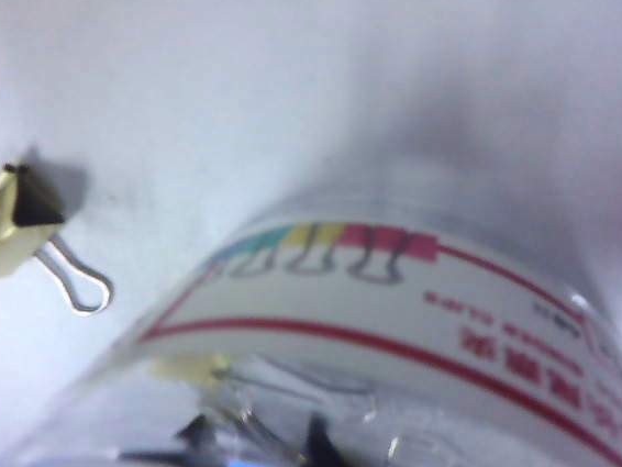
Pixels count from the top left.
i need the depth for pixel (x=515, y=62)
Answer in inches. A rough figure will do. 3in from the camera.
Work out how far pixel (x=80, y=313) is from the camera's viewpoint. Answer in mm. Pixel (x=80, y=313) sits about 125mm away.
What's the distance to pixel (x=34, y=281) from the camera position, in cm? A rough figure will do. Depth: 13cm.
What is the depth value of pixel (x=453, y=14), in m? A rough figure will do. 0.07m, roughly.
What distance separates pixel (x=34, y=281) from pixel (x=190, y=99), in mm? Looks like 69mm.
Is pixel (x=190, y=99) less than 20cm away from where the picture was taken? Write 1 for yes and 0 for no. 1
